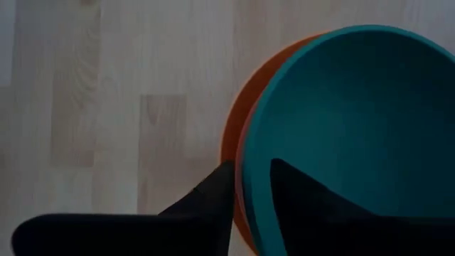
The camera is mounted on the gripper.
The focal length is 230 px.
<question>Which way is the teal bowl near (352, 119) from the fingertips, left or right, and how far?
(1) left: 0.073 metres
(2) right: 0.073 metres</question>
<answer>(2) right: 0.073 metres</answer>
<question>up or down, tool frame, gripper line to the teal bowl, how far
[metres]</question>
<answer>Up: 0.006 metres</answer>
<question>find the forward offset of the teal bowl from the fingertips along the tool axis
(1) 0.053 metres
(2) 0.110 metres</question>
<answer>(1) 0.053 metres</answer>
